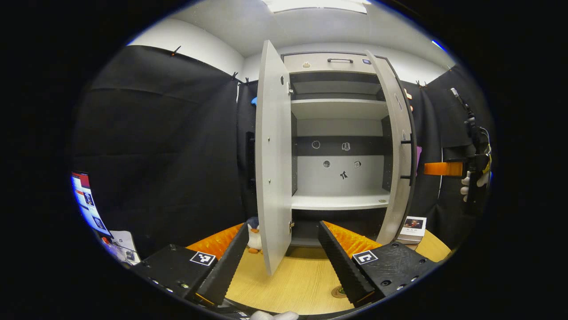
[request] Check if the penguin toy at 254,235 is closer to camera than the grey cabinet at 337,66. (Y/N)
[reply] N
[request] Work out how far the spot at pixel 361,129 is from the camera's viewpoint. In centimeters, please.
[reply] The spot at pixel 361,129 has a depth from the camera of 67.0 cm.
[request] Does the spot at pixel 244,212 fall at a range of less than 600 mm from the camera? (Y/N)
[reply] N
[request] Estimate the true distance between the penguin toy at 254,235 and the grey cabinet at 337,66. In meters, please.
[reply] The distance separating the penguin toy at 254,235 and the grey cabinet at 337,66 is roughly 0.974 m.
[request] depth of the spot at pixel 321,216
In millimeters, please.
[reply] From the lens, the spot at pixel 321,216 is about 707 mm away.
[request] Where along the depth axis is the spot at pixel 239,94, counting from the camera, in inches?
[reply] The spot at pixel 239,94 sits 44.3 in from the camera.
